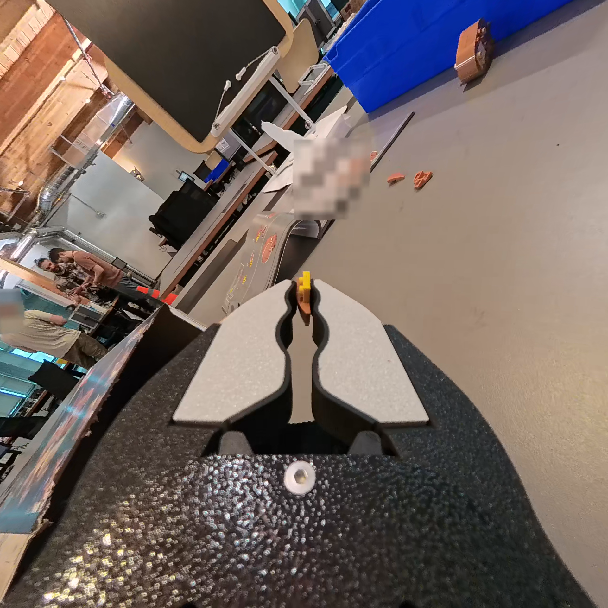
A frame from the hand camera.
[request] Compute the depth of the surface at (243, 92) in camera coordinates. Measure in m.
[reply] 0.525 m
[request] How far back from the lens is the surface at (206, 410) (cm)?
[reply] 6.5 cm
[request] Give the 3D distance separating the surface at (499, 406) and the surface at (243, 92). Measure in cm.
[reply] 66.8 cm
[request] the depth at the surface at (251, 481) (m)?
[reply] 0.048 m
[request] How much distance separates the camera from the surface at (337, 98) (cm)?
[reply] 64.9 cm
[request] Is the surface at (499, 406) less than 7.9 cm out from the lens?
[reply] nope
